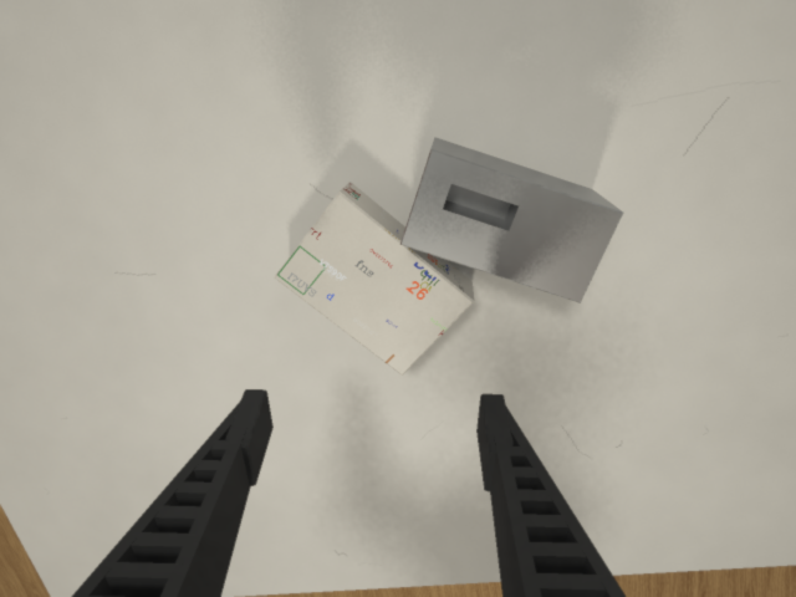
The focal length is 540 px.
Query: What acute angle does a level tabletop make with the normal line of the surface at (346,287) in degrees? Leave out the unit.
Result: 90
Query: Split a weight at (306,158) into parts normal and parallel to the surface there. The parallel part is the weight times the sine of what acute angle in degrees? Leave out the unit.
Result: 0
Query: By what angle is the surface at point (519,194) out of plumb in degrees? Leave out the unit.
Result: 90
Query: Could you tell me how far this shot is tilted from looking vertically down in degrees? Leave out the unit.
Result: 22
